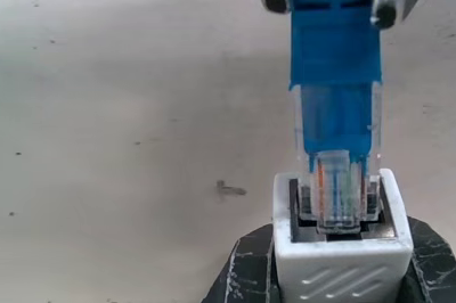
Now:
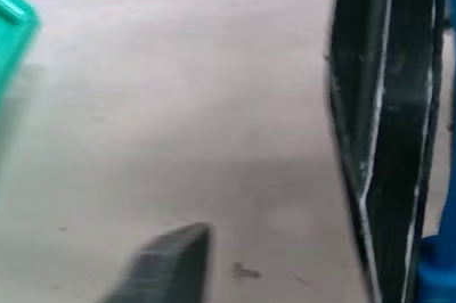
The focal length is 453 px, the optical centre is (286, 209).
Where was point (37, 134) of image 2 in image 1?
out of view
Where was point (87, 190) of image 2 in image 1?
[42, 114]
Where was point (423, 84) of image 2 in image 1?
moved
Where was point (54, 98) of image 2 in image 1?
out of view
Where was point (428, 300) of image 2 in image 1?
on the gripper
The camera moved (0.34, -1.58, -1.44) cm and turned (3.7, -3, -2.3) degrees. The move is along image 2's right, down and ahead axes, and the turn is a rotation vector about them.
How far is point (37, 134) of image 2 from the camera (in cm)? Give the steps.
In image 1: out of view, so can't triangulate
Depth: about 17.3 cm
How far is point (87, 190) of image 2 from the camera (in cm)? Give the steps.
In image 1: (42, 114)
Lens distortion: small
Without the rotation = (42, 114) rotated by (-3.7, 3, 2.3) degrees = (78, 137)
Disparity in y = 137 - 190 = -53 px
Pixels from centre = 137 - 209 = -72 px
Depth = (focal length * move down - pixels from centre * move ahead) / disparity = (453 * (-1.58) - (-72) * (-1.44)) / (-53) = (-715.74 - 103.68) / (-53) = -819.42 / (-53) = 15.5 cm
